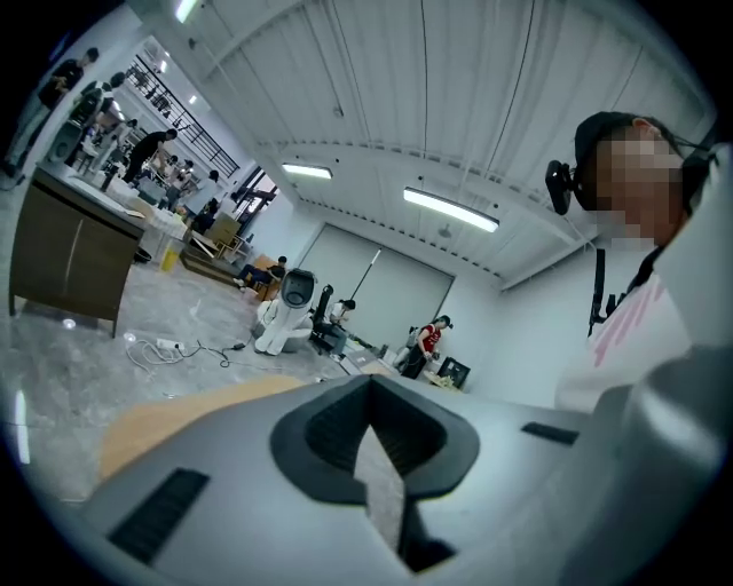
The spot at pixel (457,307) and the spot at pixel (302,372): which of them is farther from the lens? The spot at pixel (457,307).
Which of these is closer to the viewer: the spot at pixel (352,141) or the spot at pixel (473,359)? The spot at pixel (352,141).
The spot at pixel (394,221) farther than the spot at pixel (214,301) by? 5.0 feet.
